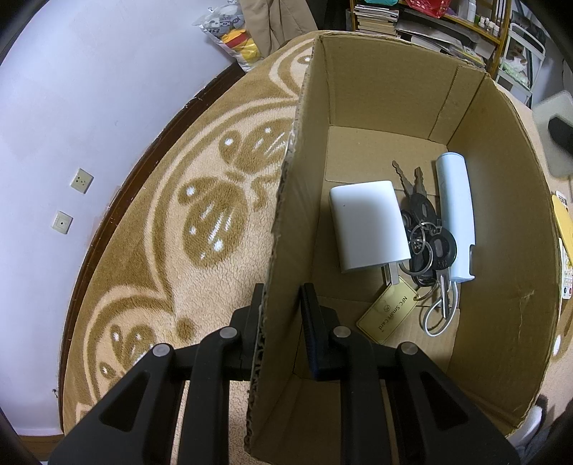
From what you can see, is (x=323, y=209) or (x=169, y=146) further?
(x=169, y=146)

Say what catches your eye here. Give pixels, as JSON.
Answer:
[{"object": "cardboard box", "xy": [297, 179]}]

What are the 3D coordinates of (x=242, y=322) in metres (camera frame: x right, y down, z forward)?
(-0.017, 0.037, 0.087)

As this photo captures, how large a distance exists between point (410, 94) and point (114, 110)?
97.8 cm

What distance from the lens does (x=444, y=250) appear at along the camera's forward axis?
0.422ft

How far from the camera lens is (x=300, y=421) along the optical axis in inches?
5.01

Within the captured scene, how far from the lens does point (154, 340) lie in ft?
0.611

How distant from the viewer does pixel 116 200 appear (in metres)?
0.795

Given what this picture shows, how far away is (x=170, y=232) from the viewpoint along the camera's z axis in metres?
0.225

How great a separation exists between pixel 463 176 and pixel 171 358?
0.223 m

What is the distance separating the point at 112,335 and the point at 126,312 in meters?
0.050

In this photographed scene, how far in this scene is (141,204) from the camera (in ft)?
0.834

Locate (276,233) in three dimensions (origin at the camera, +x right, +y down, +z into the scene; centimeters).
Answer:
(-0.2, 0.0, 7.0)

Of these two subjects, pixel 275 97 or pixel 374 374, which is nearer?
pixel 374 374

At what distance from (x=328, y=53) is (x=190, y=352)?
19.6cm

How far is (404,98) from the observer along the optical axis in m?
0.143

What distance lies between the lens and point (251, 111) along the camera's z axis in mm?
261

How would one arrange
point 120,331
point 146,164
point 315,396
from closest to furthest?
point 315,396 < point 120,331 < point 146,164
